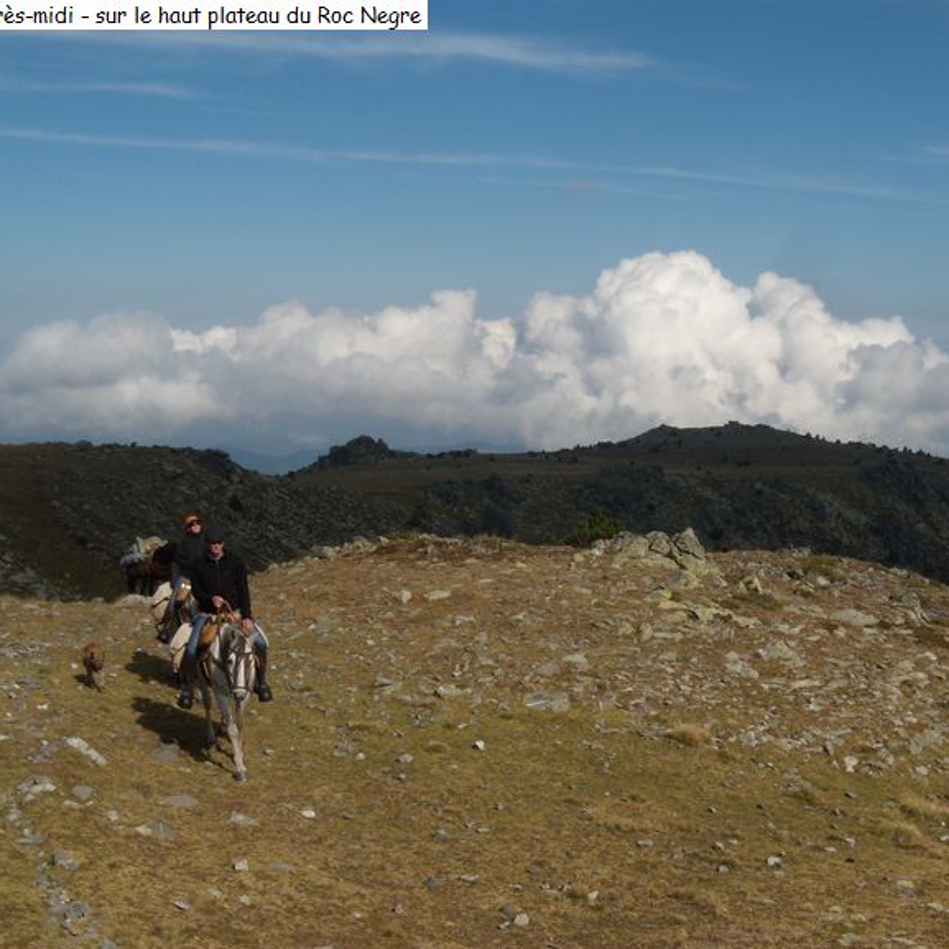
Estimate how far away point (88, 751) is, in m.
12.025
